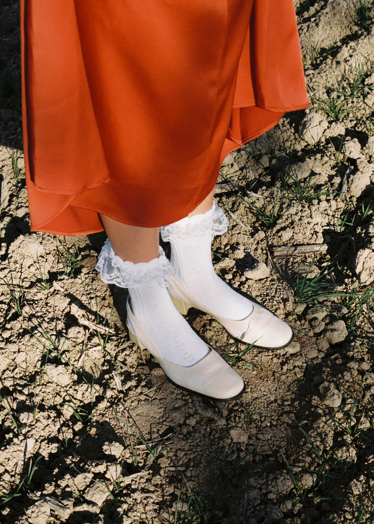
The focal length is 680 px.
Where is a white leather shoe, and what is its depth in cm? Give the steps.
Location: (244, 328)
Edges: (168, 291), (290, 340)
Size in the image = sqrt((290 - 168)^2 + (340 - 291)^2) = 131 px
Physical size ≈ 20.9 cm
Depth = focal length * physical size / size in the image = 680 * 20.9 / 131 = 108.5 cm
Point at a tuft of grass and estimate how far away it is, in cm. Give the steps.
Location: (314, 285)
Edges: (295, 306), (329, 262)
Size in the image = sqrt((329 - 295)^2 + (306 - 262)^2) = 56 px
Physical size ≈ 9.3 cm
Depth = focal length * physical size / size in the image = 680 * 9.3 / 56 = 112.9 cm
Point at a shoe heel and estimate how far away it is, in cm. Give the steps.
Location: (136, 342)
Edges: (127, 326), (145, 361)
Size in the image = sqrt((145 - 127)^2 + (361 - 326)^2) = 39 px
Physical size ≈ 6.2 cm
Depth = focal length * physical size / size in the image = 680 * 6.2 / 39 = 108.1 cm
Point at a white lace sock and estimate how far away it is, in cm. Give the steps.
Location: (154, 305)
Edges: (107, 240), (196, 361)
Size in the image = sqrt((196 - 107)^2 + (361 - 240)^2) = 150 px
Physical size ≈ 22.5 cm
Depth = focal length * physical size / size in the image = 680 * 22.5 / 150 = 102.0 cm
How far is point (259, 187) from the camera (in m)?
1.290
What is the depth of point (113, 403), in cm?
104.3
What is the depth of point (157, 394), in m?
1.051
